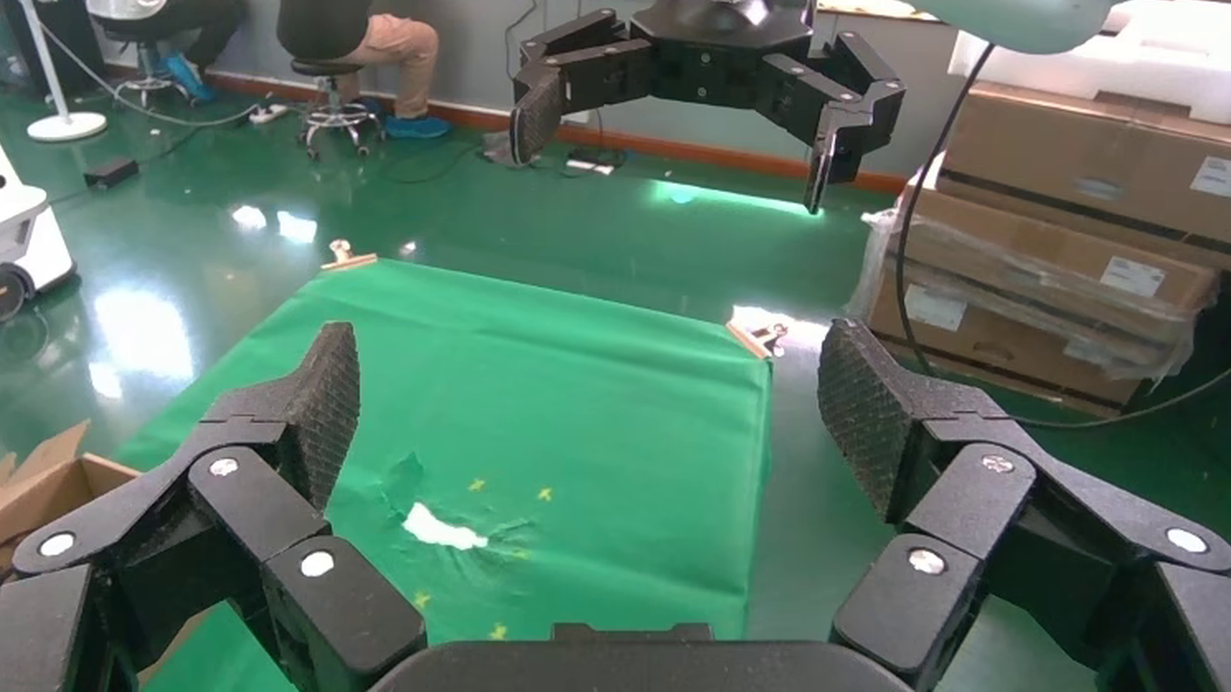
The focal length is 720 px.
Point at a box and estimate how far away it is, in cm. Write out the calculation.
Location: (1111, 167)
Endpoints: (1089, 232), (1125, 100)
Span in the image = √((1125 - 1089)² + (232 - 100)²) = 137 px
Real span ≈ 30.9 cm
Distance = focal length × real span / span in the image = 720 × 30.9 / 137 = 162.4 cm
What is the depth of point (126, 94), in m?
4.161
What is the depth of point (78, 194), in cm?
309.0
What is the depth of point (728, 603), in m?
0.556
